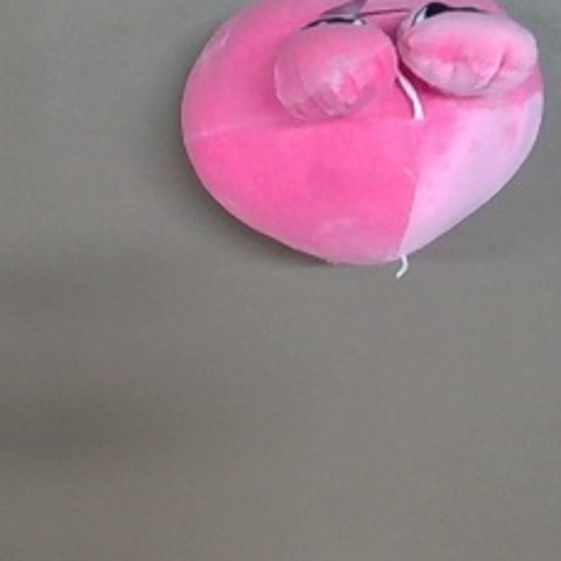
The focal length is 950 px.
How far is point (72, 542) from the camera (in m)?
0.63
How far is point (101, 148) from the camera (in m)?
0.58
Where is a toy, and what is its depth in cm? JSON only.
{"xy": [361, 104], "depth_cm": 40.0}
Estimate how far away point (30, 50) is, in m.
0.57
